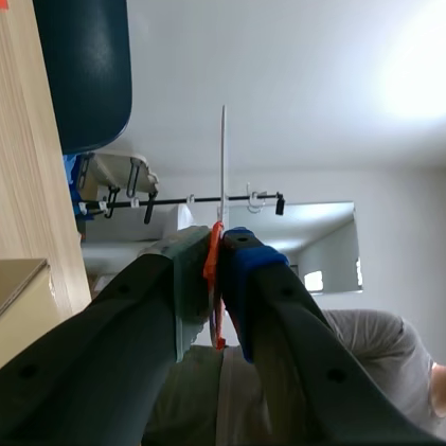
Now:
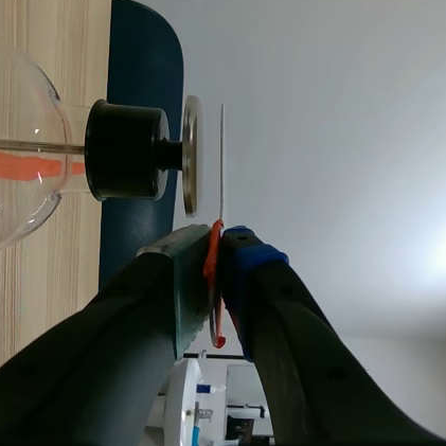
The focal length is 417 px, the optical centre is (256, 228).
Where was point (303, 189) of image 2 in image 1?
[277, 10]
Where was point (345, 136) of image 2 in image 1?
out of view
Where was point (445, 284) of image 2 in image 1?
[429, 110]
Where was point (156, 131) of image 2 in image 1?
moved
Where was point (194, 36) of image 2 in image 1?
out of view
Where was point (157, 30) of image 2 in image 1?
out of view
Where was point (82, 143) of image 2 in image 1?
out of view
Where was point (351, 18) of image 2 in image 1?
out of view
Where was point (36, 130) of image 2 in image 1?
out of view
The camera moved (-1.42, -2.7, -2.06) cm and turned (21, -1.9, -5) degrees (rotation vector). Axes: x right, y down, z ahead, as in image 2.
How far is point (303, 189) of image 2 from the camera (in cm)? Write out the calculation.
Same point in image 1: (277, 10)
Lens distortion: small
Without the rotation = (277, 10) rotated by (-21, 1.9, 5) degrees = (299, 182)
Parallax in y = 182 - 189 = -7 px, too small to triangulate
Depth ≈ 139.8 cm
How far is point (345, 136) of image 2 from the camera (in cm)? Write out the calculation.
Same point in image 1: out of view, so can't triangulate
Depth ≈ 119.6 cm
